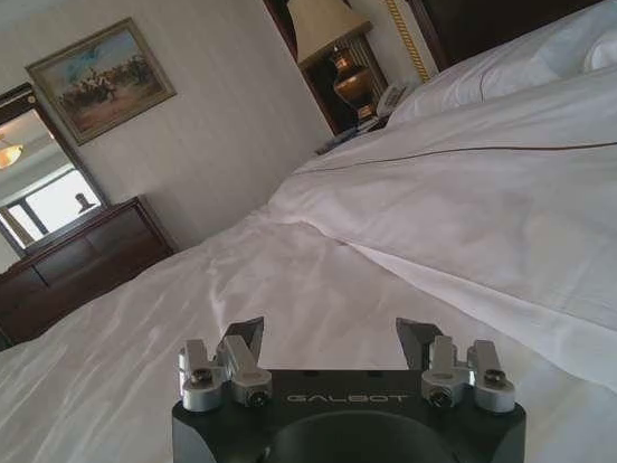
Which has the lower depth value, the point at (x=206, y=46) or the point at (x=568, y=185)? the point at (x=568, y=185)
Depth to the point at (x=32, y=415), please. 0.69 m
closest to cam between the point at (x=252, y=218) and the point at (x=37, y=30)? the point at (x=252, y=218)
